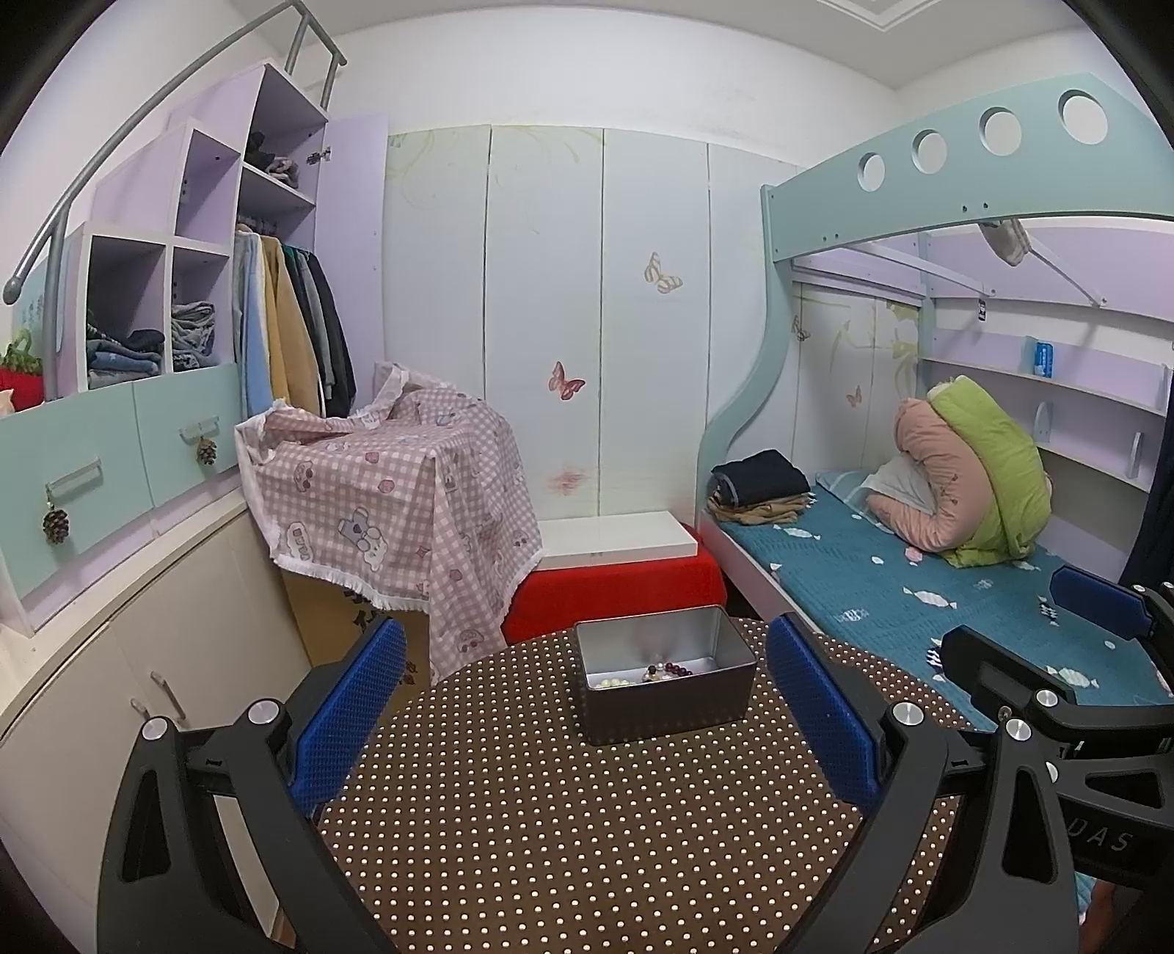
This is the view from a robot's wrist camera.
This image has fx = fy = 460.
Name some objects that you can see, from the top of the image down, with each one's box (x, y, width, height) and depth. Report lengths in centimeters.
hanging jacket: [260, 236, 63, 179], 94.2 cm
hanging jacket: [297, 251, 38, 145], 111.3 cm
hanging jacket: [306, 253, 50, 164], 123.6 cm
pink checkered cloth: [236, 367, 306, 316], 80.3 cm
pine cone: [196, 437, 21, 29], 71.0 cm
folded black clothing: [708, 449, 102, 59], 149.7 cm
white flat box: [536, 511, 161, 60], 150.8 cm
cardboard box: [282, 570, 148, 154], 90.2 cm
gray metal box: [575, 606, 182, 139], 42.2 cm

